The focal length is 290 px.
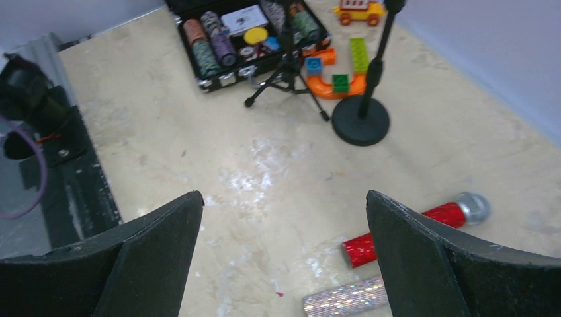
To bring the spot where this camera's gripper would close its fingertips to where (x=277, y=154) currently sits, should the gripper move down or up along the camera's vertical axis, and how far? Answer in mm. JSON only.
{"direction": "up", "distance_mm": 41}

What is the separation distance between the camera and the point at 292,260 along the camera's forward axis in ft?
1.441

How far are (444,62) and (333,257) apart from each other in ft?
1.572

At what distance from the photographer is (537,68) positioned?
0.503 m

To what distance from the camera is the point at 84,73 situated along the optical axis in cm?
64.4

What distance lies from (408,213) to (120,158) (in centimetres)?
56.1

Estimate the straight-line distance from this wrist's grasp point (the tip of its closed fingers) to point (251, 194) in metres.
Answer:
0.350

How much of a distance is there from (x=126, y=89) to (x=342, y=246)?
1.793 feet

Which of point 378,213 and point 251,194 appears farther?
point 251,194

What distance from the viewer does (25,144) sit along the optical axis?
1.793 ft

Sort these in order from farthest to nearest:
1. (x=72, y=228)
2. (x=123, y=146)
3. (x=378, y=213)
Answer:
(x=123, y=146) → (x=72, y=228) → (x=378, y=213)

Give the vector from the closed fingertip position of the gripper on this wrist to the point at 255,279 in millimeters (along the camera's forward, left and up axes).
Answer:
(281, 44, -150)

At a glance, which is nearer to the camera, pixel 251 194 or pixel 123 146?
pixel 251 194

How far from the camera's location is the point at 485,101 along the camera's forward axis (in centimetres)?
55.7

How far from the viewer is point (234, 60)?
23.66 inches

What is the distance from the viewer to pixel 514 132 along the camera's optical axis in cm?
52.2

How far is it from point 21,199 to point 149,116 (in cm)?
25.9

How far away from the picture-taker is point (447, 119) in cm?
54.1

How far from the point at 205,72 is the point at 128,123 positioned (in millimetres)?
186

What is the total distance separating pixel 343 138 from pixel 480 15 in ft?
1.160

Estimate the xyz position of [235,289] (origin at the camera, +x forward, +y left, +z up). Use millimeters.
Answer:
(425, 74, -189)

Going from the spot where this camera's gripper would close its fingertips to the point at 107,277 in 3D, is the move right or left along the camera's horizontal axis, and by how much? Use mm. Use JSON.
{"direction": "left", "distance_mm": 42}

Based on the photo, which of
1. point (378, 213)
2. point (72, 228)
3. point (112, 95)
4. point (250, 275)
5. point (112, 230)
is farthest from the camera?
point (112, 95)

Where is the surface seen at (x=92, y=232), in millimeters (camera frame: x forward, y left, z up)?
(468, 318, -116)

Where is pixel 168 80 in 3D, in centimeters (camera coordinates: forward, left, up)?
(62.0, 25.5, 17.7)

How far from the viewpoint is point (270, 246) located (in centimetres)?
45.1

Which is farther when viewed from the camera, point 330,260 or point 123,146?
point 123,146
